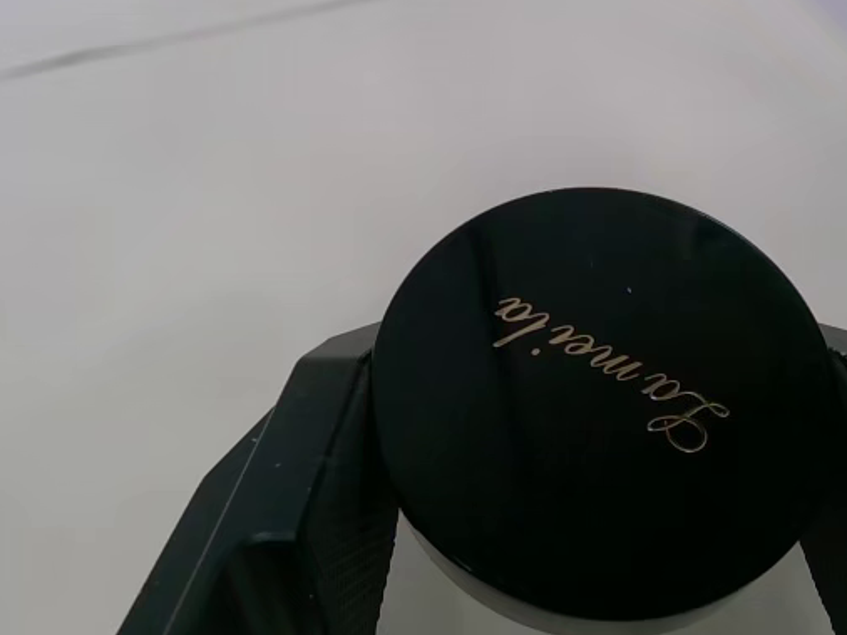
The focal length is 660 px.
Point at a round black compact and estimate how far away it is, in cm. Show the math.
Pixel: (608, 419)
Opposite edges: (394, 484), (817, 328)
Size in pixels = √((817 − 394)² + (484 − 328)²) = 451 px
Physical size ≈ 4.9 cm
Distance = focal length × physical size / size in pixels = 660 × 4.9 / 451 = 7.2 cm
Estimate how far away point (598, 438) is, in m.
0.068
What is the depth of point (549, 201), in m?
0.082
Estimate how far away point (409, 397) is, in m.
0.069
